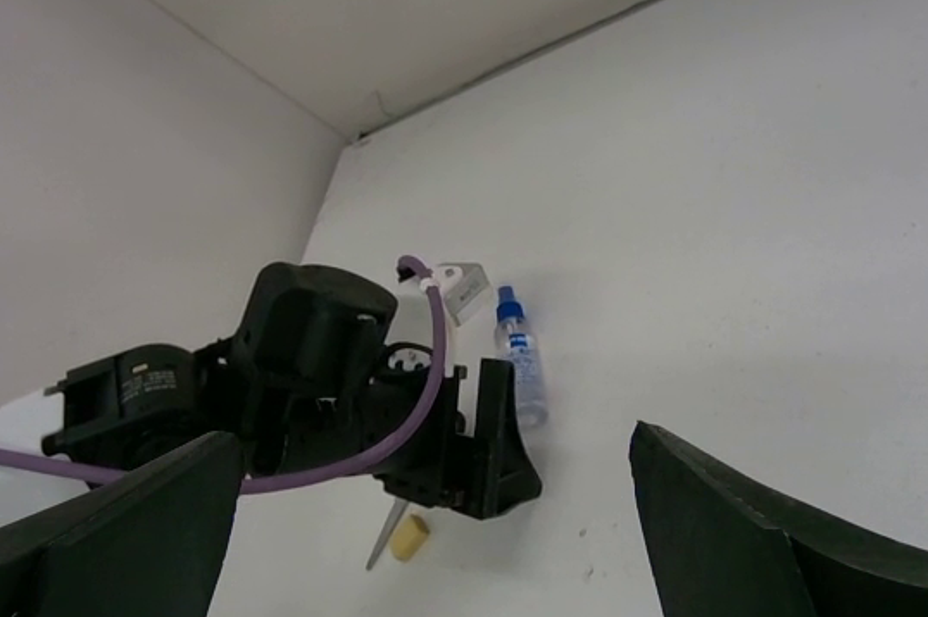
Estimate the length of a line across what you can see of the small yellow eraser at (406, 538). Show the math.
Physical size ≈ 3.9 cm
Endpoints: (393, 555), (424, 518)
Size in the image = √((424 - 393)² + (555 - 518)²) = 48 px
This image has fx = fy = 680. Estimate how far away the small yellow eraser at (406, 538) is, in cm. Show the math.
Distance from the camera = focal length × physical size / size in the image = 680 × 3.9 / 48 = 55.2 cm
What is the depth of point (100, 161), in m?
0.789
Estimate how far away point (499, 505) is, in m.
0.447
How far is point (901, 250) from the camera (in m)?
0.383
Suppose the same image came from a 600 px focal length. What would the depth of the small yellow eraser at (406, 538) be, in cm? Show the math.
Distance from the camera = focal length × physical size / size in the image = 600 × 3.9 / 48 = 48.8 cm
